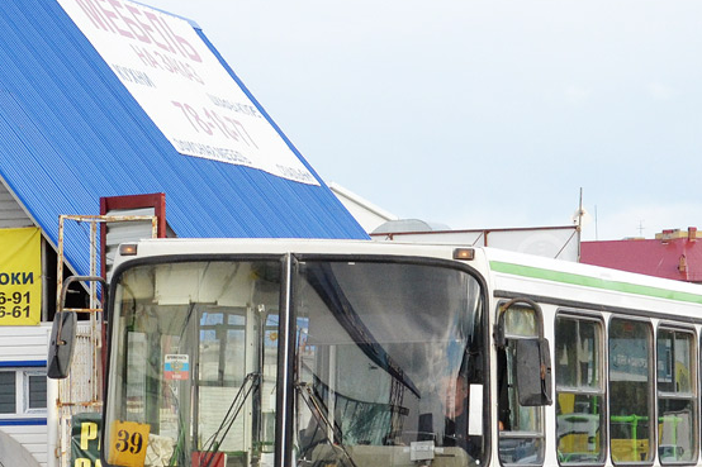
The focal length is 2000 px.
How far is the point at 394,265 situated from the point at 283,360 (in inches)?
34.7

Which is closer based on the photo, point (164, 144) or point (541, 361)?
point (541, 361)

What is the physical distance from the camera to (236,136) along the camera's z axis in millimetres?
37941

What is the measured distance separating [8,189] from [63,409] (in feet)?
28.8

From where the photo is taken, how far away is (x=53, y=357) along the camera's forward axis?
40.5 feet

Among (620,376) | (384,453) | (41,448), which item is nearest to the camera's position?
(384,453)

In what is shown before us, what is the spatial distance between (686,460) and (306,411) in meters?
4.43

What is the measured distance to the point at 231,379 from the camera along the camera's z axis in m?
12.0

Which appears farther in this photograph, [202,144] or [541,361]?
[202,144]

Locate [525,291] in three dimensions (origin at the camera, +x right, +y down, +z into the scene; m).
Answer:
(1.09, 0.37, 12.53)

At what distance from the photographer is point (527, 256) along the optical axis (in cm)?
1270

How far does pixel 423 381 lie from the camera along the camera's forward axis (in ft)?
38.6

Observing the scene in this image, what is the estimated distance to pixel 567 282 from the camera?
1328cm

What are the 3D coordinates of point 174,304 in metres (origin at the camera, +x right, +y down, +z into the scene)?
(-1.09, 0.44, 12.32)

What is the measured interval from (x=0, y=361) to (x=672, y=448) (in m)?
15.8

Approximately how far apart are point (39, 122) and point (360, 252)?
1943cm

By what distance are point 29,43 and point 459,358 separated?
74.5 feet

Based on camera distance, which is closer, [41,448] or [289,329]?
[289,329]

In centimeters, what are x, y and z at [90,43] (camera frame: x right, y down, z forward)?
(-457, -334, 3533)

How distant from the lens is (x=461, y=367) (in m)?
11.8

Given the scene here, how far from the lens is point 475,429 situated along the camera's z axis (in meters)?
11.7

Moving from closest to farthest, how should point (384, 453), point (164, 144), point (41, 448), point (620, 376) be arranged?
point (384, 453) → point (620, 376) → point (41, 448) → point (164, 144)

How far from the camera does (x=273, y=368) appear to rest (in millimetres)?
11943
